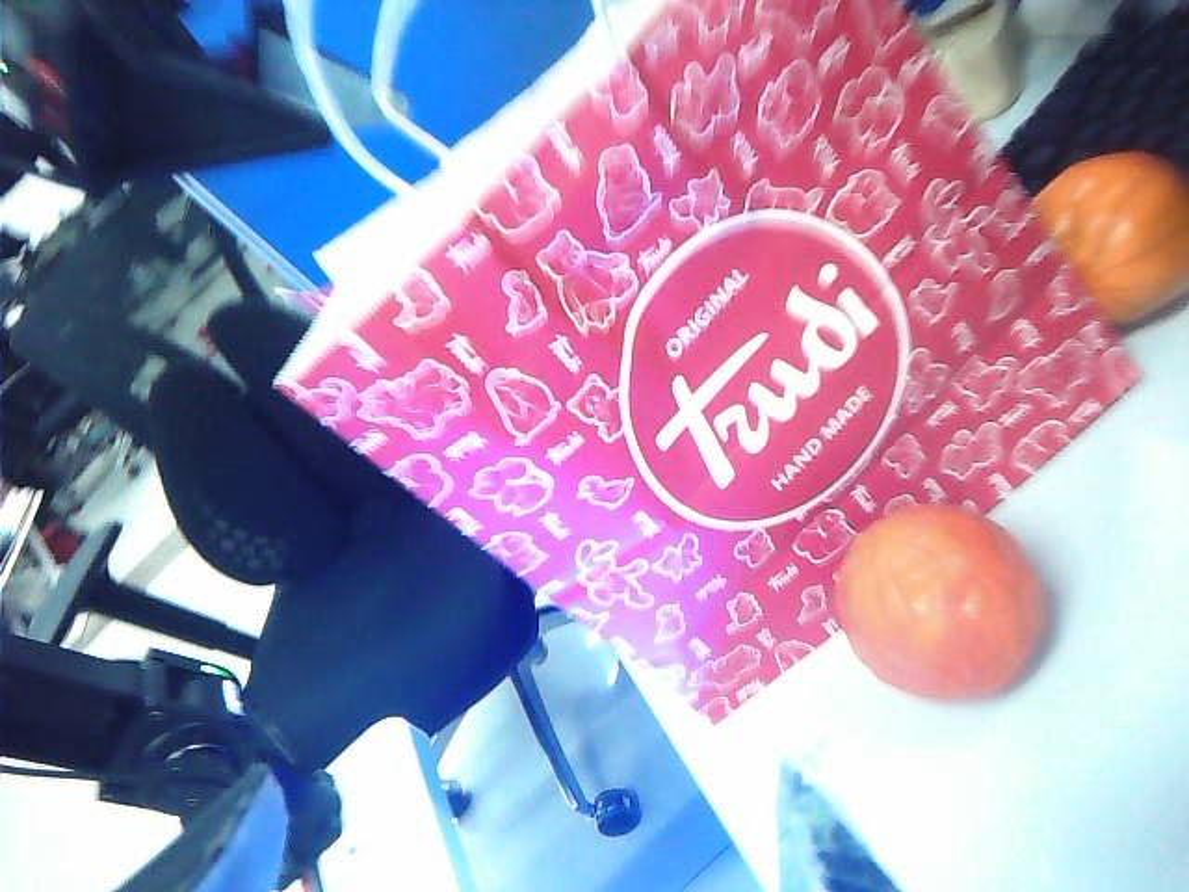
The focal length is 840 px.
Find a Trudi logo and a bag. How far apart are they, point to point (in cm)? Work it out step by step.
Trudi logo: pixel (749, 422), depth ~ 33.5 cm
Bag: pixel (666, 339), depth ~ 30.9 cm
Offset in the image plane ~ 4.6 cm
Depth offset = 33.5 - 30.9 = 2.6 cm
Distance = sqrt(offset in the image plane**2 + depth offset**2) = sqrt(4.6**2 + 2.6**2) = 5.3 cm
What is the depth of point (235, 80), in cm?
28.6
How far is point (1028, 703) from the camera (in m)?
0.33
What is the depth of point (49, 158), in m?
0.28
